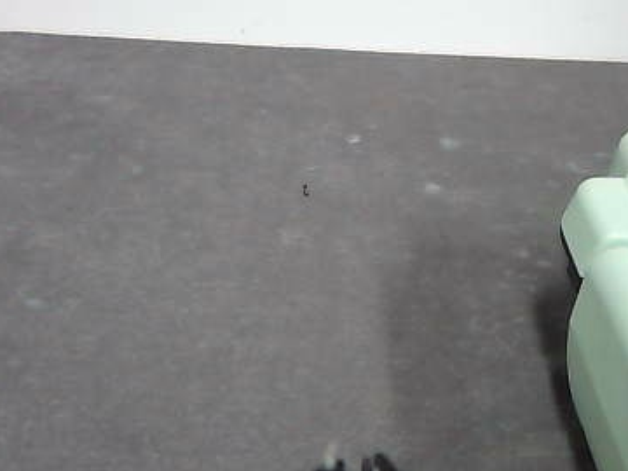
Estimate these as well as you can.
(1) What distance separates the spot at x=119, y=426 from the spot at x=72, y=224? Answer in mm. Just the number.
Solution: 158
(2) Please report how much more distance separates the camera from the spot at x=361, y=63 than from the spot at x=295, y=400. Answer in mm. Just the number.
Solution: 365
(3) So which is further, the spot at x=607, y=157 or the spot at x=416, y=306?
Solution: spot at x=607, y=157
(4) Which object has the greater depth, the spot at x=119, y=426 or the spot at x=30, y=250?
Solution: spot at x=30, y=250
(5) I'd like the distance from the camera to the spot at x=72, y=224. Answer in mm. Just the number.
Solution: 417
